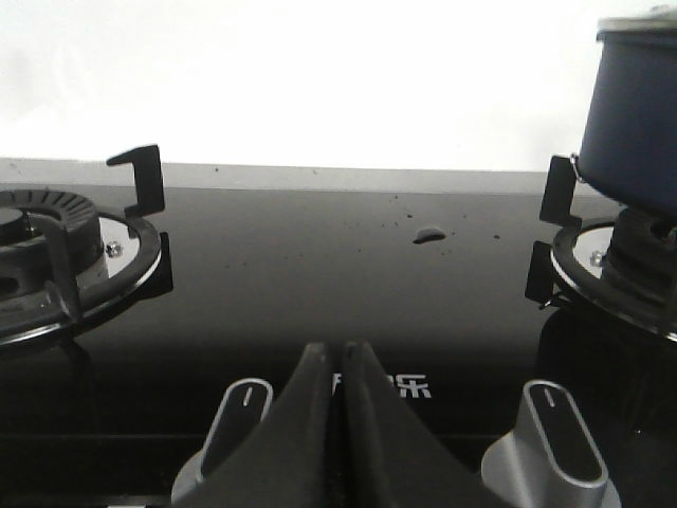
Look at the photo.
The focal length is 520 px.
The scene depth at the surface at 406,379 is 9.7 inches.
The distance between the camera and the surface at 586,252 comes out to 14.1 inches.
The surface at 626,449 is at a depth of 8.3 inches.
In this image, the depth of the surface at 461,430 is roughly 8.6 inches.
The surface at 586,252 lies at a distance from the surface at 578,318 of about 3.0 inches.
